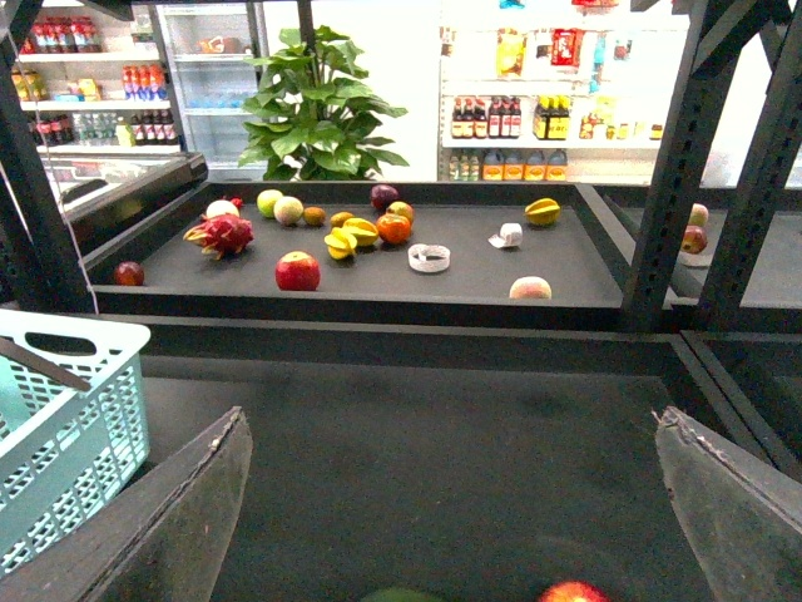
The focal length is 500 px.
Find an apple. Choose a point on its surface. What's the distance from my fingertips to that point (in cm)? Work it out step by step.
Where the fingertips would meet: pixel (441, 419), depth ≈ 10.0 cm
Apple: pixel (296, 269), depth ≈ 105.7 cm
Forward = object depth - fingertip depth = 105.7 - 10.0 = 95.7 cm
Right of the fingertips ≈ -23.1 cm
Down from the fingertips ≈ -10.3 cm
Total distance = √(forward² + right² + down²) = √(95.7² + (-23.1)² + (-10.3)²) = 99.0 cm
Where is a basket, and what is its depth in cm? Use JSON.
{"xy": [73, 445], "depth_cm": 52.9}
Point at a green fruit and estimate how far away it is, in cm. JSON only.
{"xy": [268, 197], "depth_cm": 147.8}
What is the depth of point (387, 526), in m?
0.582
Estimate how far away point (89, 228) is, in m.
1.158
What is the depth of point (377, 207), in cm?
150.8
